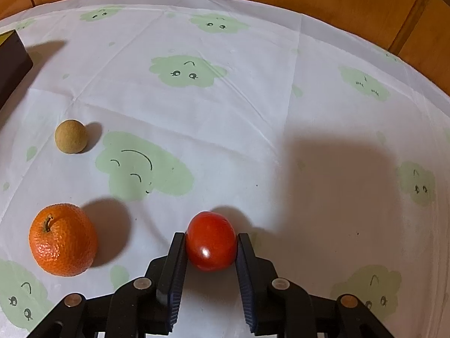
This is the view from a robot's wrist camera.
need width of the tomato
~0.026 meters
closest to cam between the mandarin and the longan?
The mandarin
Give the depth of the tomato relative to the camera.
~0.107 meters
